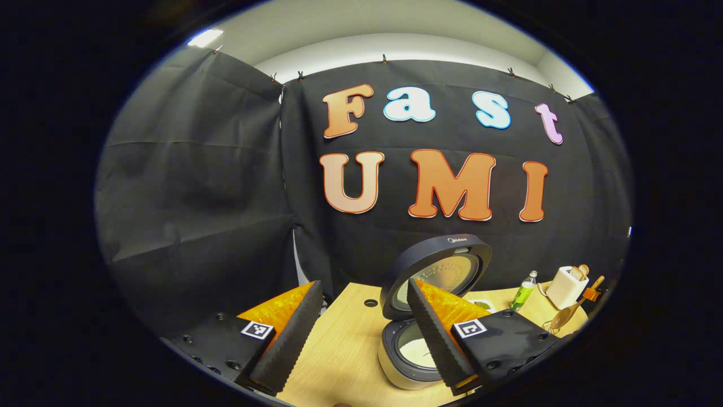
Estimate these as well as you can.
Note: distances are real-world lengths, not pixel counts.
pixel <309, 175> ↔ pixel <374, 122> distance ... 44 cm
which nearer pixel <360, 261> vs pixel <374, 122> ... pixel <374, 122>
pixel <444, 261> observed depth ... 28 cm
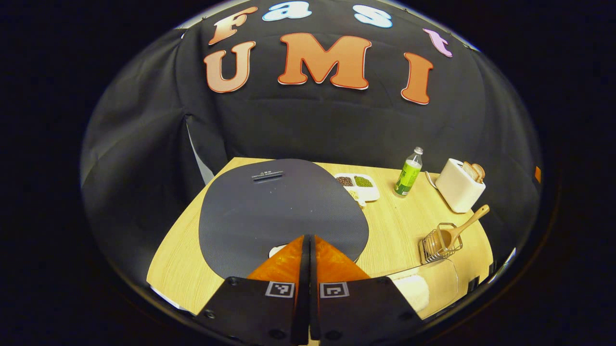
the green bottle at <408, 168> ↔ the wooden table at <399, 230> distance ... 23 cm
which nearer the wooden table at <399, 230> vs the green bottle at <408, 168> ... the wooden table
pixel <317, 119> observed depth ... 60 cm
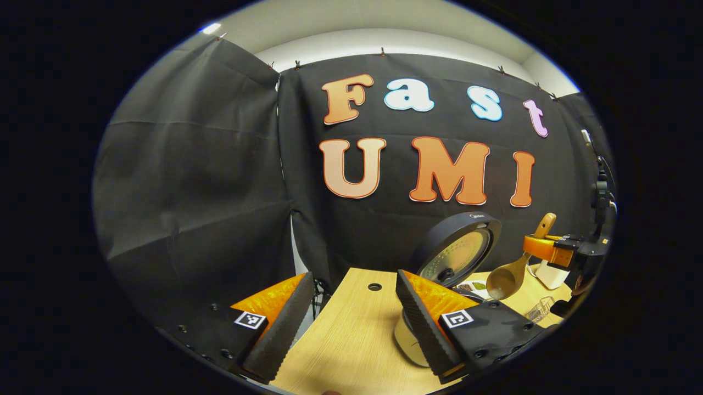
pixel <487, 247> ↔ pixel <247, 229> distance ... 82 cm
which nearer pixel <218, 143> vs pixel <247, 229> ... pixel <218, 143>
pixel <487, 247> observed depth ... 30 cm
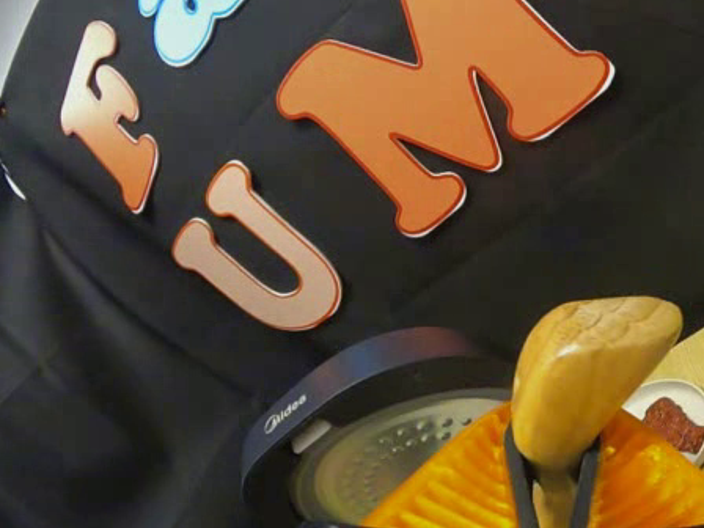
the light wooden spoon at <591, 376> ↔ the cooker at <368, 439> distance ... 22 cm
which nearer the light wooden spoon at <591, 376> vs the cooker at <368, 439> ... the light wooden spoon
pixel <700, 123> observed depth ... 47 cm
